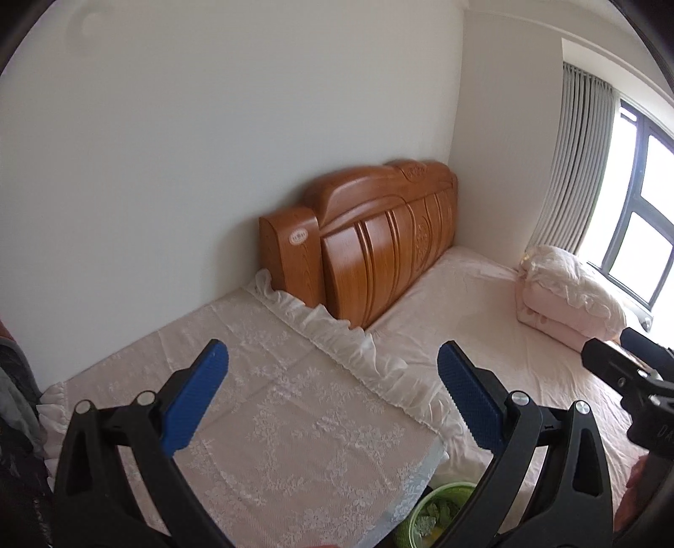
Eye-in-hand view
Let me know the depth of point (349, 378). Reply in plain English.
The scene depth at point (349, 378) is 18.0 inches.

Which is the more distant of point (327, 122) and point (397, 149)? Reply in plain English.
Ranking point (327, 122) and point (397, 149) by depth, the farther comes out as point (397, 149).

Distance from camera to point (364, 142): does it exceed 70 inches? (Y/N)
N.

Where along the depth axis is point (432, 467), counting from the camera? Reply in plain English.
Relative to the camera, point (432, 467) sits at a depth of 12.7 inches.

